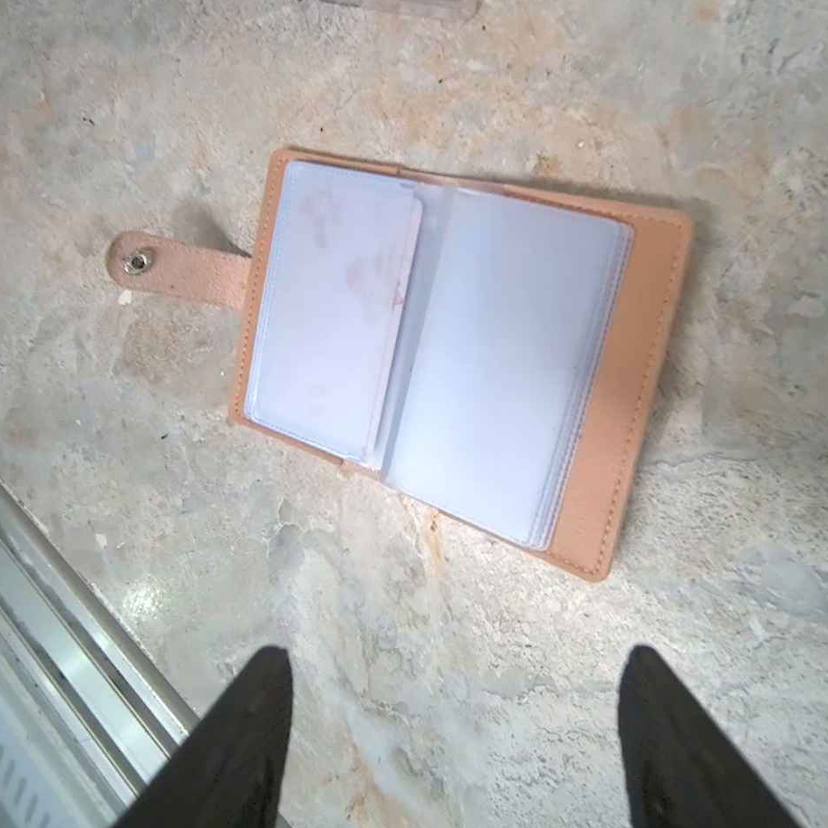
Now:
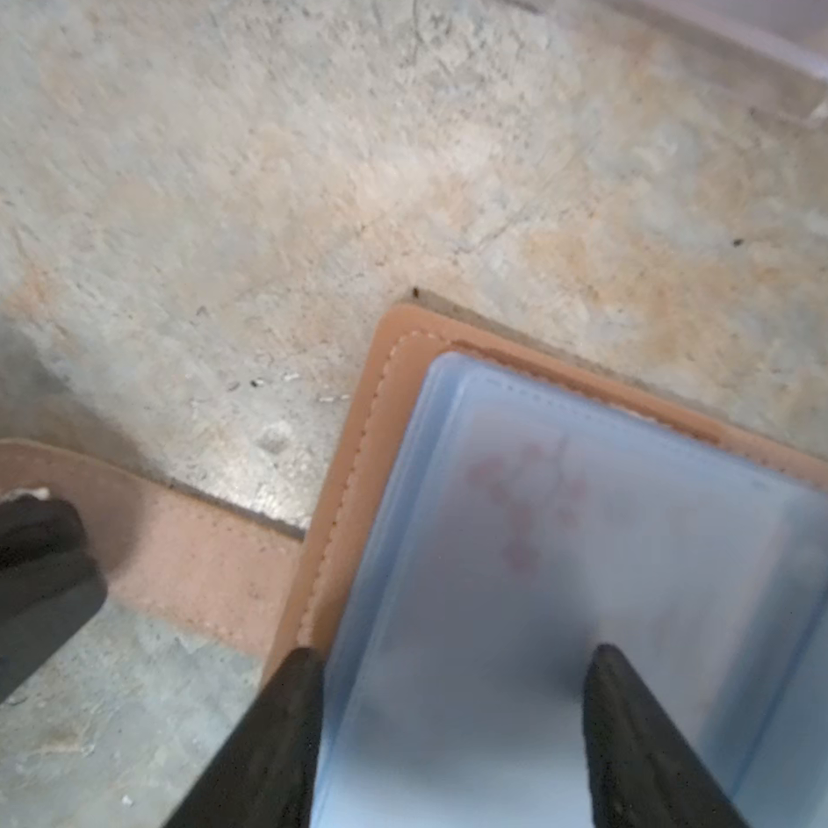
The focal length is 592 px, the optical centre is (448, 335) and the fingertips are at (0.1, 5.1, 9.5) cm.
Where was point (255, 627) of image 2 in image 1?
[240, 299]
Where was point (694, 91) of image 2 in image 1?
[418, 21]
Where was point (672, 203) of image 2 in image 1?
[413, 70]
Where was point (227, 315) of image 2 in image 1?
[259, 152]
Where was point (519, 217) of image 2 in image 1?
[356, 90]
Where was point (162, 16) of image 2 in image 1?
[241, 43]
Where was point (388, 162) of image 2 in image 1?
[311, 78]
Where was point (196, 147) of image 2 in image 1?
[250, 89]
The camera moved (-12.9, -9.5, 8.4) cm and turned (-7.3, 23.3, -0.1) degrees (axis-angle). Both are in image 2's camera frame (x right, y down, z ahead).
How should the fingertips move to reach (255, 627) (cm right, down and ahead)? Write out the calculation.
Match in image 1: (240, 299)
Lens distortion: small
With the camera's turn undone = (240, 299) rotated by (7.3, -23.3, 0.1) degrees = (-106, 199)
Parallax in y = 199 - 627 = -428 px
Pixels from centre = 199 - 335 = -136 px
Depth = (focal length · move down - pixels from centre · move ahead) / parallax = (592 · (-9.5) - (-136) · 8.4) / (-428) = (-5624 - (-1142.4)) / (-428) = -4481.6 / (-428) = 10.5 cm
Right of the camera ≈ -3.4 cm
Down from the camera ≈ 4.8 cm
From the fingertips = (right, down, depth) - fingertips = (-3.4, 4.8, 10.5) - (0.1, 5.1, 9.5) = (-3.5, -0.3, 1.0) cm
Between the fingers? maybe
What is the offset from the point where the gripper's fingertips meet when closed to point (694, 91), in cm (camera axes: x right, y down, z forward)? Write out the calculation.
Match in image 1: (418, 21)
Lens distortion: small
With the camera's turn undone = (418, 21) rotated by (7.3, -23.3, 0.1) degrees = (142, -131)
Parallax in x = 142 - 694 = -552 px
Pixels from centre = 142 - 448 = -306 px
Depth = (focal length · move right - pixels from centre · move ahead) / parallax = (592 · (-12.9) - (-306) · 8.4) / (-552) = (-7636.8 - (-2570.4)) / (-552) = -5066.4 / (-552) = 9.2 cm
Right of the camera ≈ 3.8 cm
Down from the camera ≈ -3.5 cm
From the fingertips = (right, down, depth) - fingertips = (3.8, -3.5, 9.2) - (0.1, 5.1, 9.5) = (3.7, -8.6, -0.3) cm
Between the fingers? no
